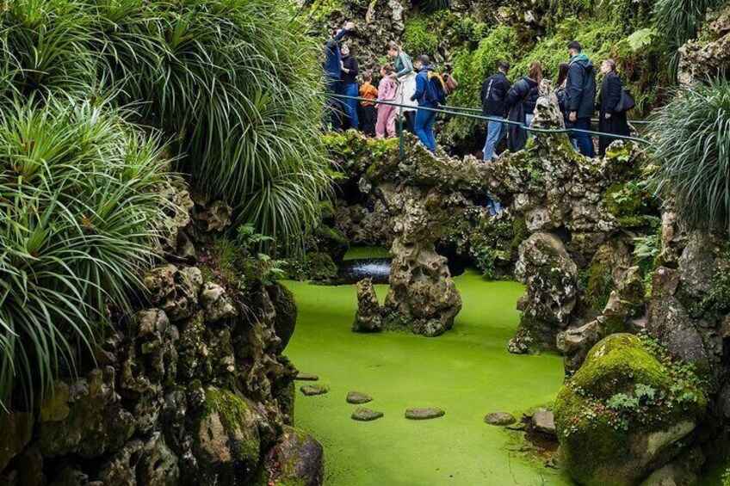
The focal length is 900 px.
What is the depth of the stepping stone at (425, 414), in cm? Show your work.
Endpoints: (404, 414), (445, 414)
Real size ≈ 37.0 cm
Size in the image = 445 − 404 = 41 px
Depth = focal length × real size ÷ size in the image = 900 × 37.0 ÷ 41 = 812.2 cm
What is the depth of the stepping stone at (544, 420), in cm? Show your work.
Endpoints: (546, 408), (546, 433)
Real size ≈ 22.1 cm
Size in the image = 433 − 408 = 25 px
Depth = focal length × real size ÷ size in the image = 900 × 22.1 ÷ 25 = 795.6 cm
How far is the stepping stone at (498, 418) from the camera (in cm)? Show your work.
Endpoints: (483, 419), (516, 419)
Real size ≈ 29.9 cm
Size in the image = 516 − 483 = 33 px
Depth = focal length × real size ÷ size in the image = 900 × 29.9 ÷ 33 = 815.5 cm
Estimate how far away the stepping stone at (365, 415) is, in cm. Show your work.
Endpoints: (352, 413), (383, 416)
Real size ≈ 28.3 cm
Size in the image = √((383 − 352)² + (416 − 413)²) = 31 px
Depth = focal length × real size ÷ size in the image = 900 × 28.3 ÷ 31 = 821.6 cm
